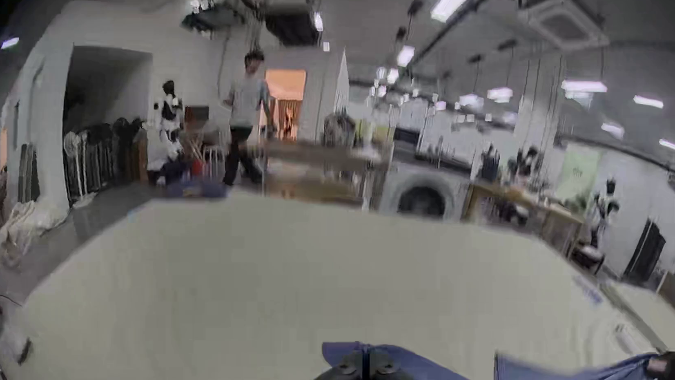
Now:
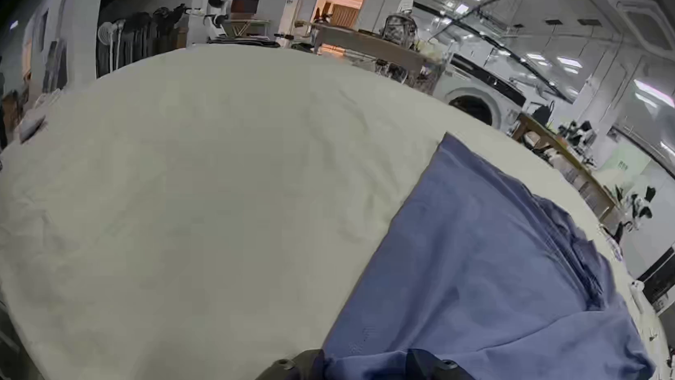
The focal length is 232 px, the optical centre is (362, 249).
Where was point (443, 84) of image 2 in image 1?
[391, 180]
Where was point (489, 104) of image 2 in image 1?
[439, 188]
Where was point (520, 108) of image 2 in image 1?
[469, 179]
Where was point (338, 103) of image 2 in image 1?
[289, 323]
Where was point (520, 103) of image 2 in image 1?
[467, 174]
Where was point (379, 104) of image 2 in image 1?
[328, 294]
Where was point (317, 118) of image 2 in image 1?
[274, 368]
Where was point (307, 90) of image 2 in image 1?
[257, 307]
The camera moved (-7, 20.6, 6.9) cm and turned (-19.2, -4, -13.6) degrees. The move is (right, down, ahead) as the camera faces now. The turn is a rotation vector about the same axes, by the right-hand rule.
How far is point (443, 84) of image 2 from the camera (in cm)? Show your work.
Match in image 1: (391, 180)
Lens distortion: too large to triangulate
Estimated depth ≈ 115.9 cm
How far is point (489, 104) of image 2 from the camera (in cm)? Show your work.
Match in image 1: (439, 188)
Lens distortion: too large to triangulate
Estimated depth ≈ 118.4 cm
